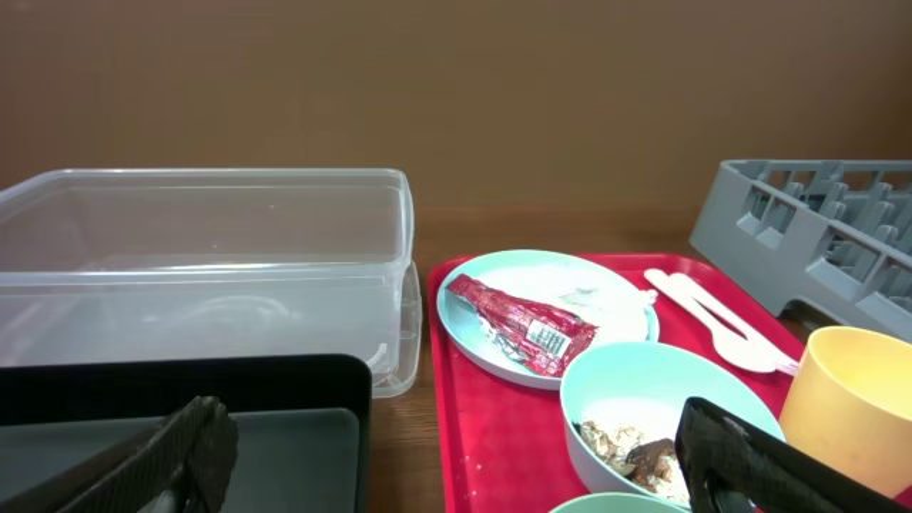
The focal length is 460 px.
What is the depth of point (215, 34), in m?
0.507
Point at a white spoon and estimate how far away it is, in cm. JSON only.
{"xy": [736, 349], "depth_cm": 37.0}
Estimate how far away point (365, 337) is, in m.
0.304
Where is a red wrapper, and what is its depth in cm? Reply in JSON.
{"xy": [546, 335], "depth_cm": 34.9}
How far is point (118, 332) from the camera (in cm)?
28.5
